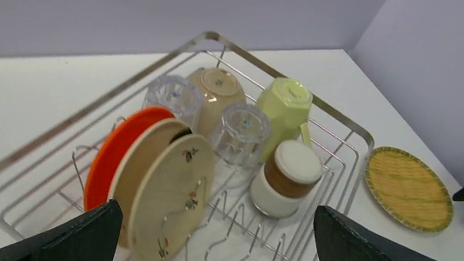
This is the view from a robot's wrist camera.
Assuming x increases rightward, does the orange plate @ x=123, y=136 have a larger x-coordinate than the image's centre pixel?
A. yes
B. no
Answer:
B. no
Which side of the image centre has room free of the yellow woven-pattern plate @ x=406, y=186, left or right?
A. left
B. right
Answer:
A. left
